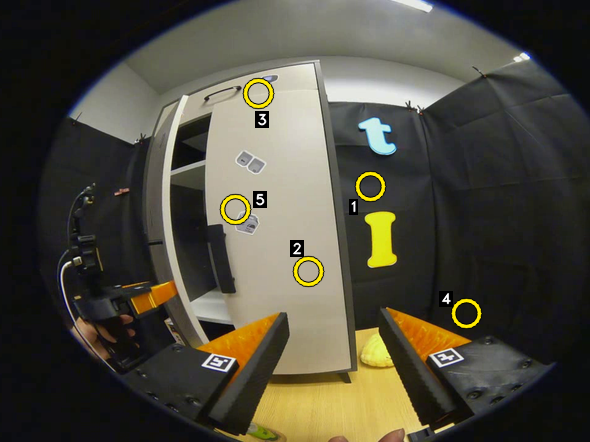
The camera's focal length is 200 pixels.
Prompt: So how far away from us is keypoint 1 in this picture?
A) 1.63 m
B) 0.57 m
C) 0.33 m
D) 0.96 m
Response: D)

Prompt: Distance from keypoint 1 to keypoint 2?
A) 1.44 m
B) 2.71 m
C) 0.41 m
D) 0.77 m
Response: D)

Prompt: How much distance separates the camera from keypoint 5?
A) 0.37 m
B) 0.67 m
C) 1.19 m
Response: A)

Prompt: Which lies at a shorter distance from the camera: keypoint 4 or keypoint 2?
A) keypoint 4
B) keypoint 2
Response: B)

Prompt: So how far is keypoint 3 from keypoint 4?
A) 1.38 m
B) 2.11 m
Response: A)

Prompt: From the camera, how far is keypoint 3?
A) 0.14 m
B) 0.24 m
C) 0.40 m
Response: C)

